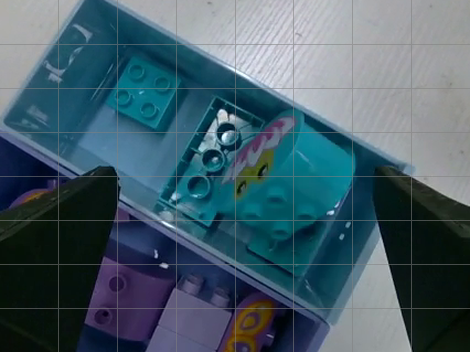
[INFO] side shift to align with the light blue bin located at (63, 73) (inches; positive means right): -3.4
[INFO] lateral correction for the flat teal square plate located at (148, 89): left
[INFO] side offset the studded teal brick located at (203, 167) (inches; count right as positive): -0.9
